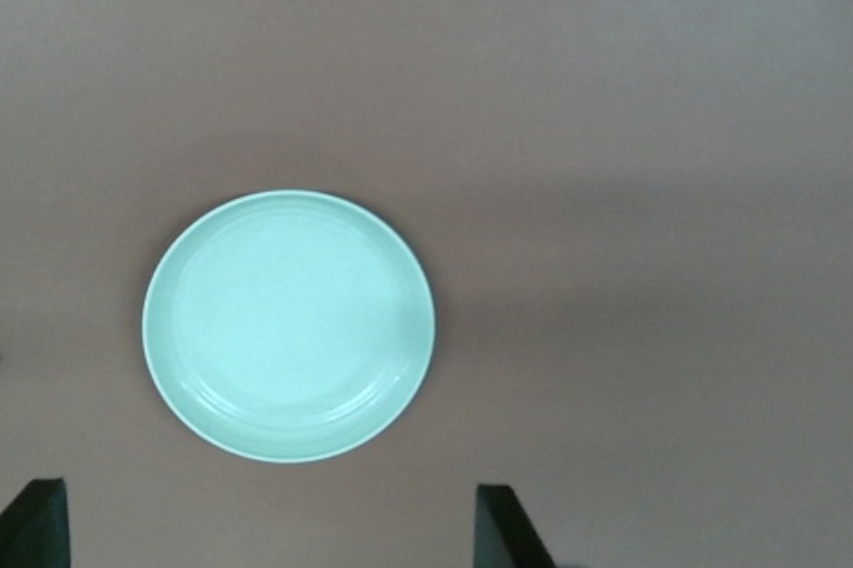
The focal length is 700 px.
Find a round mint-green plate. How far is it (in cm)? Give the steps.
Position in the image: (290, 322)
Endpoints: (143, 326), (432, 326)
Span in the image = 432 - 143 = 289 px
Physical span ≈ 19.6 cm
Distance = focal length · physical span / span in the image = 700 · 19.6 / 289 = 47.5 cm
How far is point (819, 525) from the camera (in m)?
0.557
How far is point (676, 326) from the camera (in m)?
0.508
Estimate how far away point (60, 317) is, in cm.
49.0
